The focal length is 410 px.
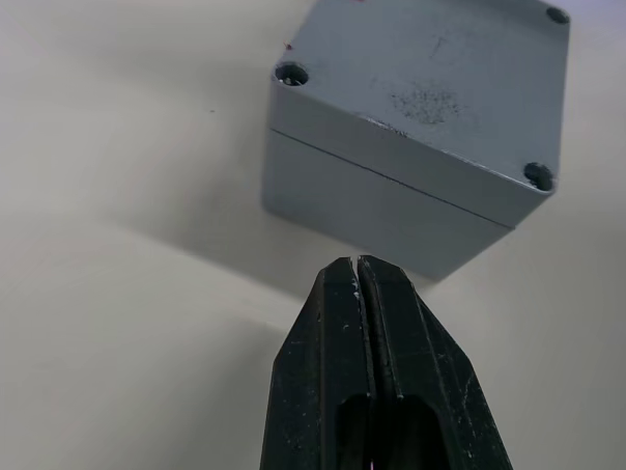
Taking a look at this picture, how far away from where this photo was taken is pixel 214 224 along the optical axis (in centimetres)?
14.4

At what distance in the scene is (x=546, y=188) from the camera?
101mm

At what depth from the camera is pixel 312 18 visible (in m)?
0.116

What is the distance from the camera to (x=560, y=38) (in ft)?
0.440

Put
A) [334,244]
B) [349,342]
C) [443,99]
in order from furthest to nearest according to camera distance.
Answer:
[334,244] → [443,99] → [349,342]

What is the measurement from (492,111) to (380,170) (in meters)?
0.034

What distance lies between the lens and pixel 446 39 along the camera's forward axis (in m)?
0.122

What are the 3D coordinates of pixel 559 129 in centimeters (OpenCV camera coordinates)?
(6.9, -2.9, 11.2)

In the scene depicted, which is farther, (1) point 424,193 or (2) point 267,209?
(2) point 267,209

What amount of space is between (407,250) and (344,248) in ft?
0.077

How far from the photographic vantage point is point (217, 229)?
0.144 metres

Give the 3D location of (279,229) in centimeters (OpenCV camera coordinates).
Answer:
(-1.2, -0.2, 14.9)

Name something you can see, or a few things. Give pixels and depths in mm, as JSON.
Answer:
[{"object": "lid", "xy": [430, 88], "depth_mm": 110}]

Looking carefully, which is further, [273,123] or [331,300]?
[273,123]

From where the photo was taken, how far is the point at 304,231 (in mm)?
150

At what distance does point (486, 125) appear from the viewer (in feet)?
0.351

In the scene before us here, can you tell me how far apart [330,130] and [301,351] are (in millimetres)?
63

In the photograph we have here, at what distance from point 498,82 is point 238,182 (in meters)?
0.092
